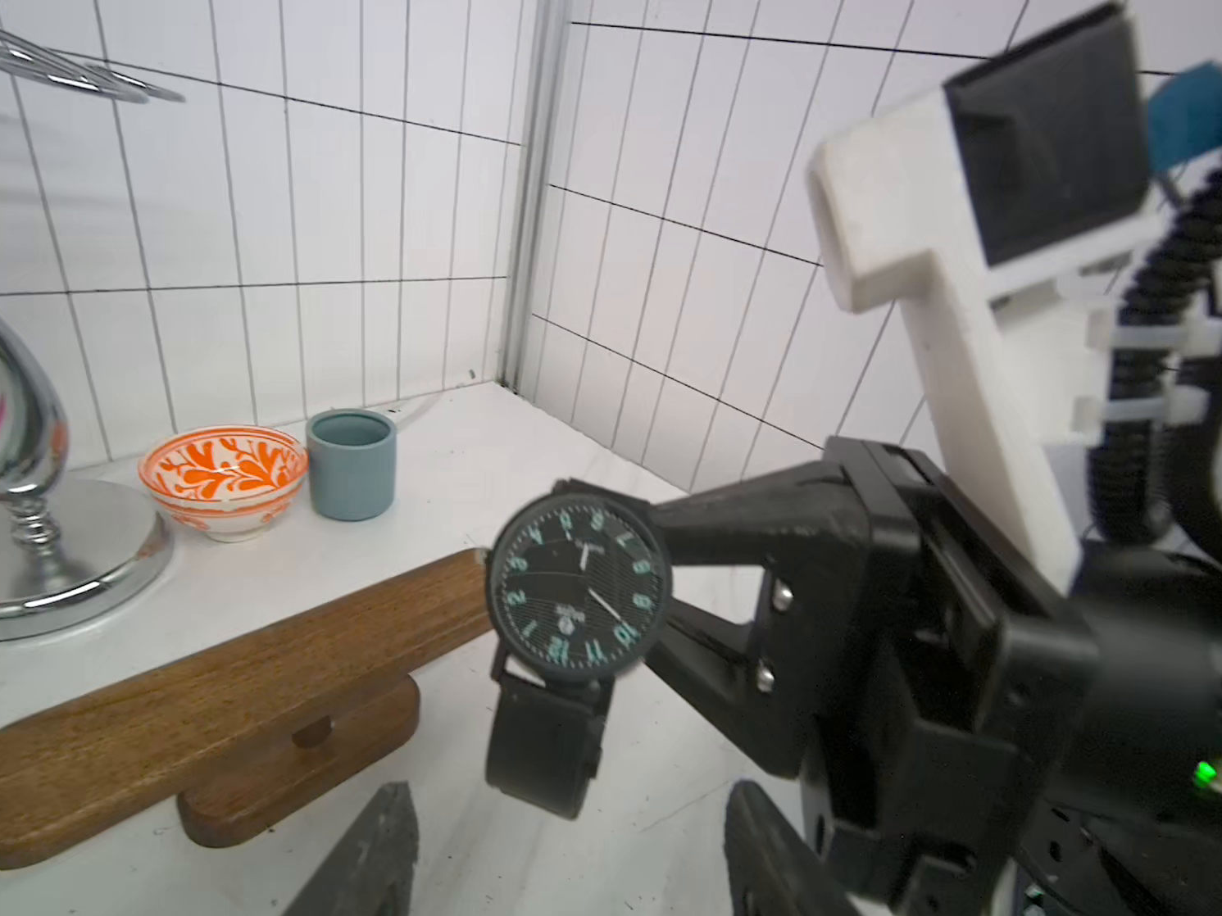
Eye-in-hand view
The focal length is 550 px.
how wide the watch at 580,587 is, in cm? 3cm
